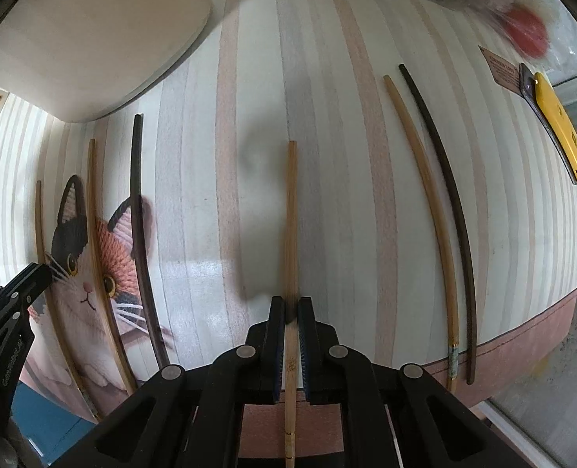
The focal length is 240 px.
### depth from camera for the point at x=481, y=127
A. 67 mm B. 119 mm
B

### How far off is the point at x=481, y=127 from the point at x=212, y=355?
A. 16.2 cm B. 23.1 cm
B

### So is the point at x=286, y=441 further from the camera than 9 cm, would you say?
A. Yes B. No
A

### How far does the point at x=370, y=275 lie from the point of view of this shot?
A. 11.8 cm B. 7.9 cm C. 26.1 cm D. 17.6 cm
A

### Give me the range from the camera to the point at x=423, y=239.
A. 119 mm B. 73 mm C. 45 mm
A

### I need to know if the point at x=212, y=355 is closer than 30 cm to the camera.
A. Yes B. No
A

